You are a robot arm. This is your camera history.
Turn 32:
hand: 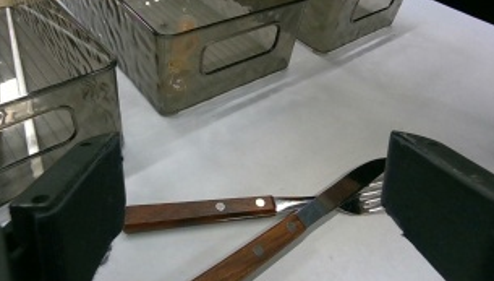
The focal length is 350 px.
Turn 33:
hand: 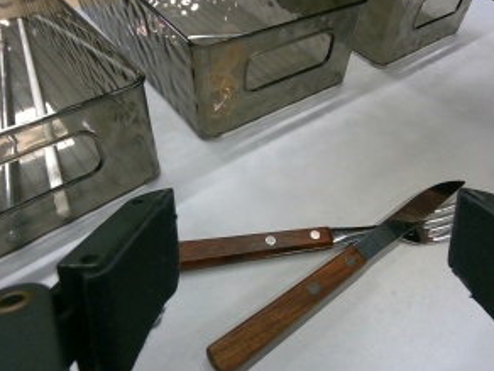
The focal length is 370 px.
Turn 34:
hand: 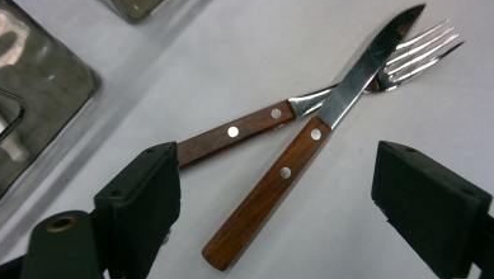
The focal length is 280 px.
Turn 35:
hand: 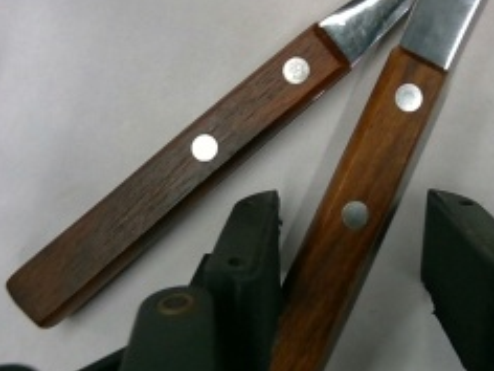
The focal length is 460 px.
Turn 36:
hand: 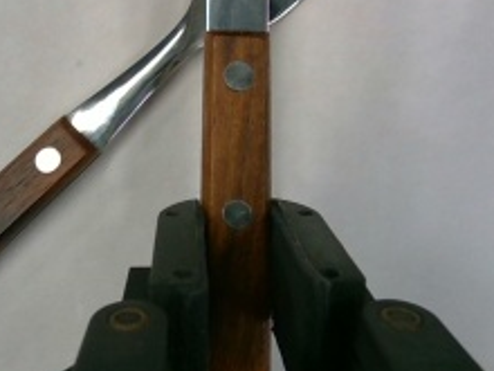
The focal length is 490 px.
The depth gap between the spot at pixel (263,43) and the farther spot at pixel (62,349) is 4 cm.
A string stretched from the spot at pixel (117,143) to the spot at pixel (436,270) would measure 9 cm.
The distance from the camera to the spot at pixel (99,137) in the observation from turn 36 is 12 cm.
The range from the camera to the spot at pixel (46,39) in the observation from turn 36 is 13 cm.
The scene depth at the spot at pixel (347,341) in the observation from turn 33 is 18 cm.
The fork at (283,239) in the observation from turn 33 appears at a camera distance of 21 cm.
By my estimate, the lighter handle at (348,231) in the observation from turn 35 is 10 cm from the camera.
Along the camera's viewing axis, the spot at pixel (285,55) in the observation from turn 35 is 10 cm out.
